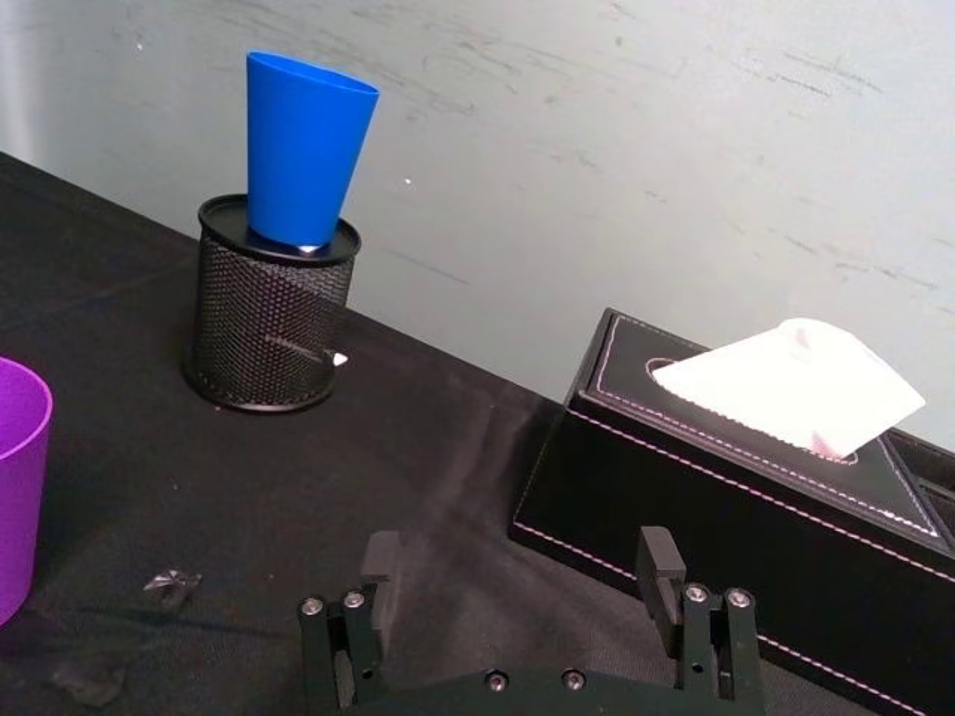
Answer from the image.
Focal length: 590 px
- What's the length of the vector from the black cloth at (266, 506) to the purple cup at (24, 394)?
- 114 millimetres
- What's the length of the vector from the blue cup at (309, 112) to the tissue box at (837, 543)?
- 300 millimetres
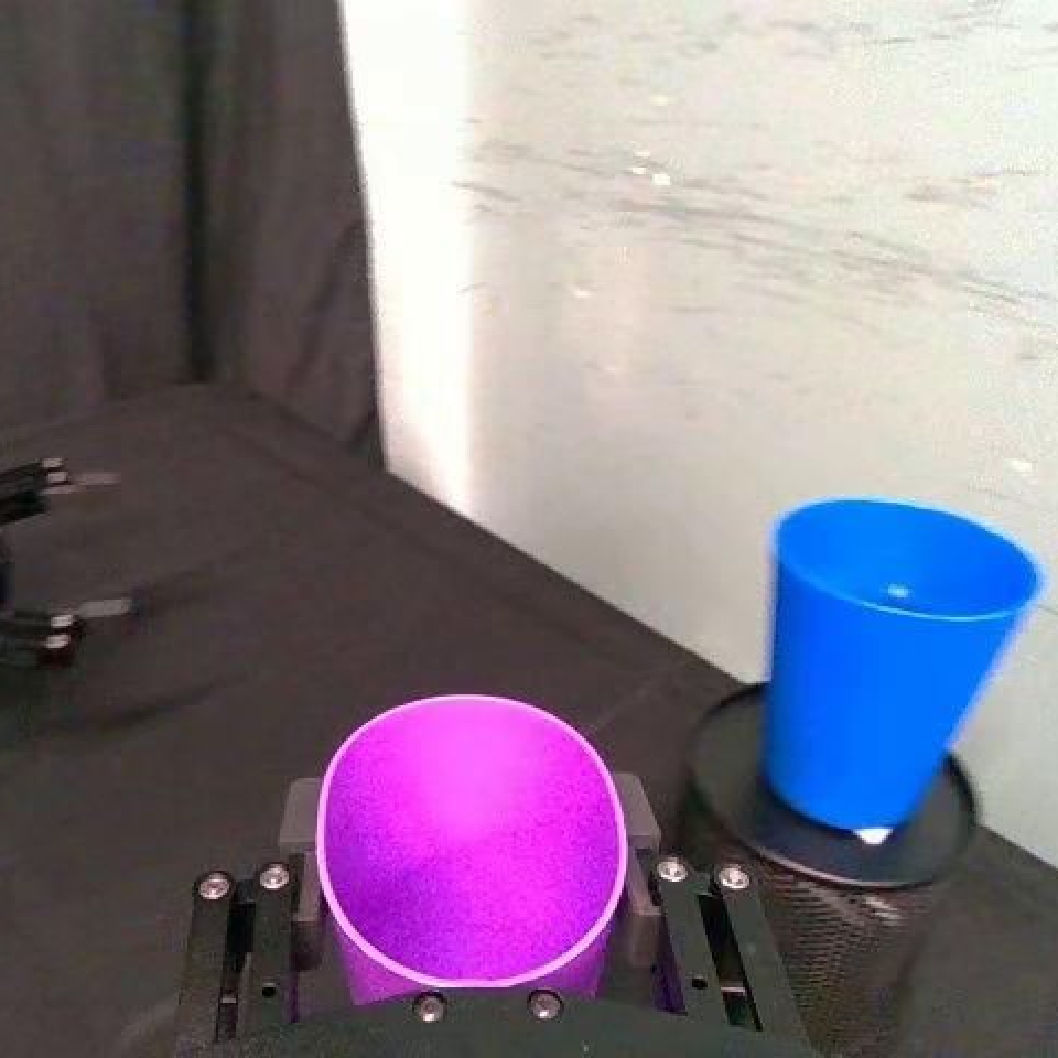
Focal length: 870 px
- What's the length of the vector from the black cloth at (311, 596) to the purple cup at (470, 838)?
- 375 millimetres
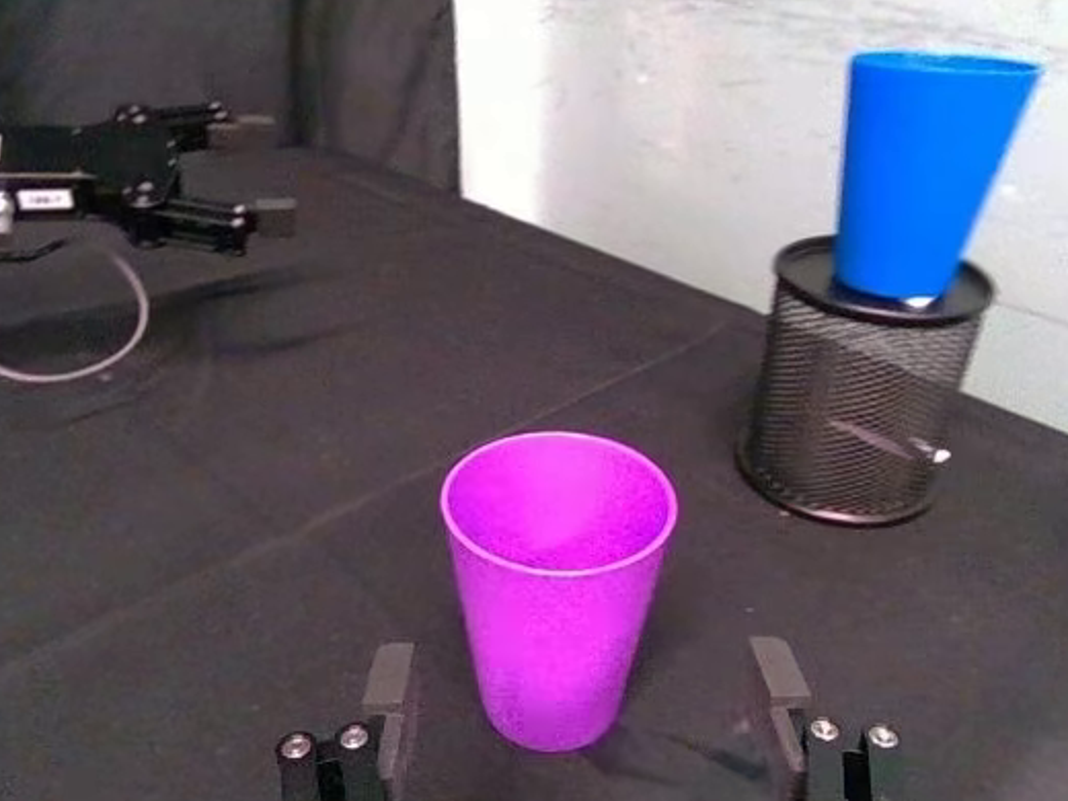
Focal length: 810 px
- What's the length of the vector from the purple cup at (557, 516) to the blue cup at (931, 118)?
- 182 millimetres
